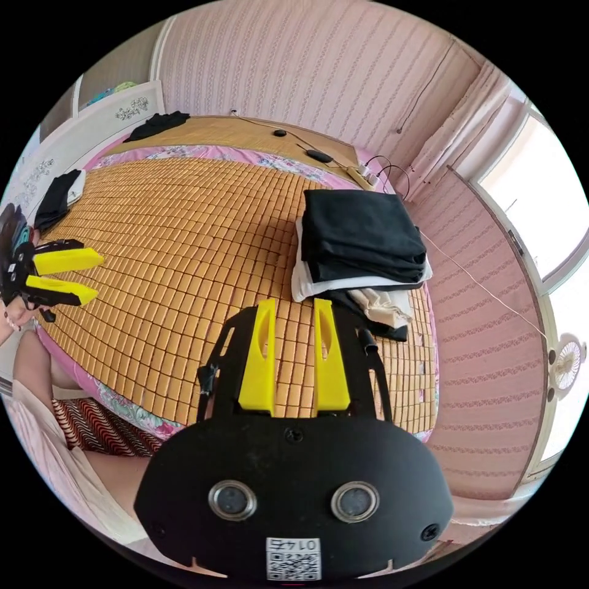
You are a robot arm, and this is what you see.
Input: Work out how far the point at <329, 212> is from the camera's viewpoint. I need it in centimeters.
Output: 33.9
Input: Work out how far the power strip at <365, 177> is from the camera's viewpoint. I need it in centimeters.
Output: 72.8
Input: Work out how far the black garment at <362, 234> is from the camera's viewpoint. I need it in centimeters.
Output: 32.1
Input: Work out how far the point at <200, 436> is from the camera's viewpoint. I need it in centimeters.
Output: 4.1
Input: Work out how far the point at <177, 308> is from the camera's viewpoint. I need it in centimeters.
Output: 30.5
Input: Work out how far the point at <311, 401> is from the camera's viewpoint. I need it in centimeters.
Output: 30.4
